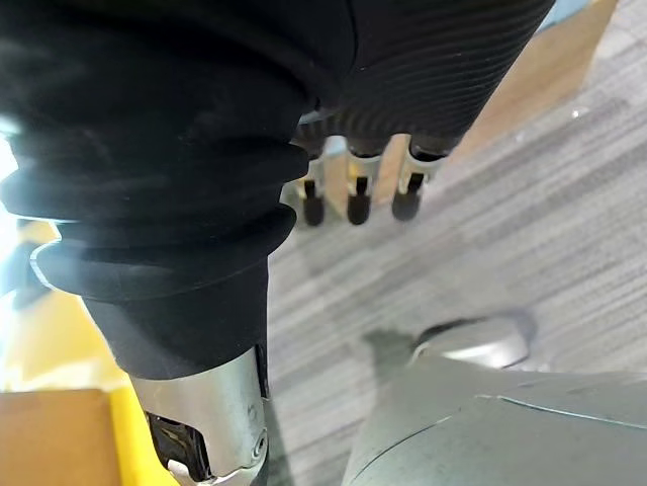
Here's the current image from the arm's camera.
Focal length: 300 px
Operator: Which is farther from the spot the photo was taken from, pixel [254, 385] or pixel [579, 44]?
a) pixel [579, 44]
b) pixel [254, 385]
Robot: a)
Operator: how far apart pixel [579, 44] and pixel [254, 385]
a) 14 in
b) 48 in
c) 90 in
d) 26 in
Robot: d)
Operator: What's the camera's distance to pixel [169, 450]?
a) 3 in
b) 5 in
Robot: a)
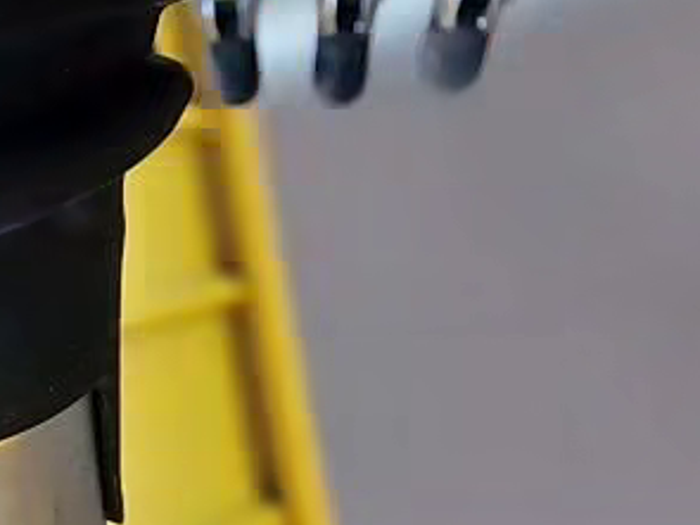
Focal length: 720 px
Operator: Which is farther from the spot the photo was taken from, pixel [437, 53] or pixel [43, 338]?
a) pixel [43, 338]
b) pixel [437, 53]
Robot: b)
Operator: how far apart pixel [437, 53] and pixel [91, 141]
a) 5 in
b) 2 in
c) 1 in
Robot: a)
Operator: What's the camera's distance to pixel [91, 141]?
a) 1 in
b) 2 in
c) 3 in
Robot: c)
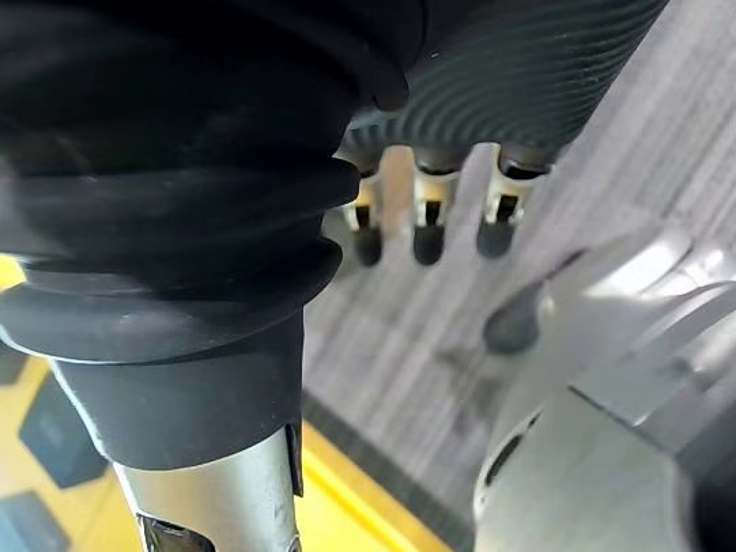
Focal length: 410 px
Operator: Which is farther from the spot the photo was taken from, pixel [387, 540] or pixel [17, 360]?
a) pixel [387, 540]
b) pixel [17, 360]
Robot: b)
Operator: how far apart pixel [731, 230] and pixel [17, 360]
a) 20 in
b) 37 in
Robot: b)
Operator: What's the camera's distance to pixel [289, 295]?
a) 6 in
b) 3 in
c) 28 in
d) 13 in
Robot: b)
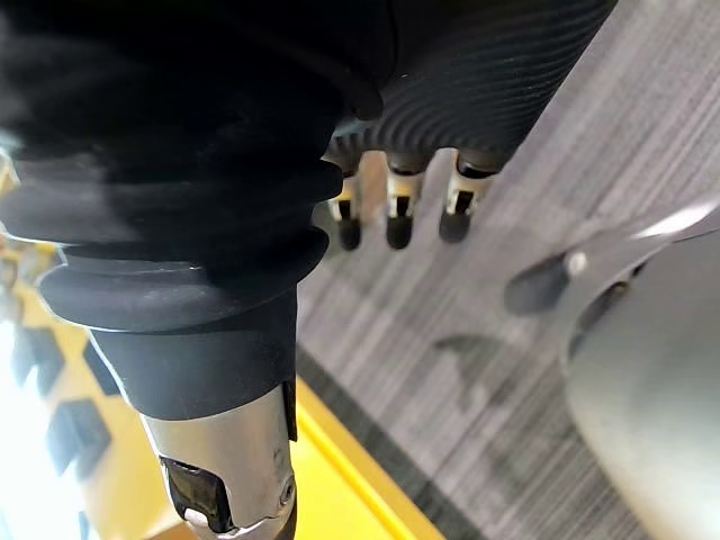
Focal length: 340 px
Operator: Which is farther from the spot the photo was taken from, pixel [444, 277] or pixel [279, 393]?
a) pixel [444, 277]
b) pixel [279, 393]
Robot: a)
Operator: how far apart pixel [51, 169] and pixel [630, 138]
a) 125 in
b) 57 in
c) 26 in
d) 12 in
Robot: c)
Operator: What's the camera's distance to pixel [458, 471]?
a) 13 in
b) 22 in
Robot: b)
